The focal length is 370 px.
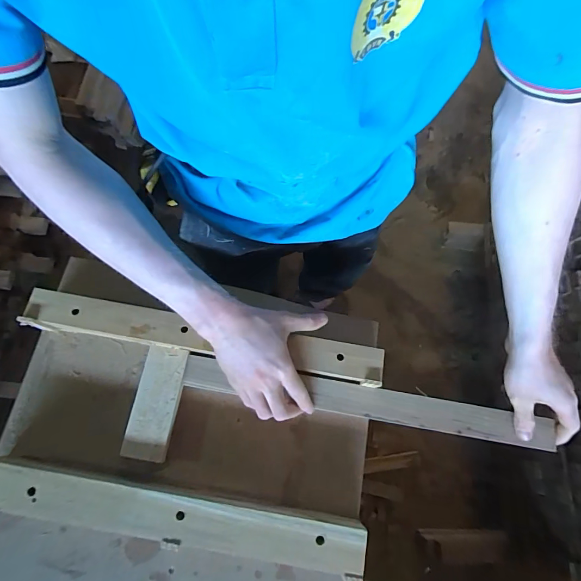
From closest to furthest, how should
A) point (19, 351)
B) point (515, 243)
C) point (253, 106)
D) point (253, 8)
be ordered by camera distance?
point (253, 8), point (253, 106), point (515, 243), point (19, 351)

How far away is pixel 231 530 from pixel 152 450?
12.7cm

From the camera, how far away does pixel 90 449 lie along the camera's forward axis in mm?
459

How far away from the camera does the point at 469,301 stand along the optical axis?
4.502 ft

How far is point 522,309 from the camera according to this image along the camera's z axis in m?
0.405

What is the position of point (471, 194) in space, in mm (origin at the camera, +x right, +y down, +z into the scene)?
(785, -416, 1598)

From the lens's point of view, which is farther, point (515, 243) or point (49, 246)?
point (49, 246)

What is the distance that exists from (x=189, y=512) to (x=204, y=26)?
443 mm

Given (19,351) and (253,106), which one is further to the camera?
(19,351)

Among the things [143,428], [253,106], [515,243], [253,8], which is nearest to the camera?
[253,8]

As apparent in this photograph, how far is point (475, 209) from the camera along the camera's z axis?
158.1 centimetres

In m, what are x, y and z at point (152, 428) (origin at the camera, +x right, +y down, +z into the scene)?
(-0.167, 0.167, 0.447)

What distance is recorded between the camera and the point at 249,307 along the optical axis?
40.8 centimetres

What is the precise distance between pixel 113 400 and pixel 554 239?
1.767 feet

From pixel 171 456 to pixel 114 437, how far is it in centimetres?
7.7

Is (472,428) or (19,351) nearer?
(472,428)

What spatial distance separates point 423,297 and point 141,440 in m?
1.208

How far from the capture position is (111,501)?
400 mm

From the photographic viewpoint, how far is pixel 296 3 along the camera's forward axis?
0.180m

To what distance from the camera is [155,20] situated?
0.675ft

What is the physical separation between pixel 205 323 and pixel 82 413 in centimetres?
23.2

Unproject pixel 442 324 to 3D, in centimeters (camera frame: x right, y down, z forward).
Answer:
(57.2, 12.8, 138.9)

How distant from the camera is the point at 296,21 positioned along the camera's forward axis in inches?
7.43
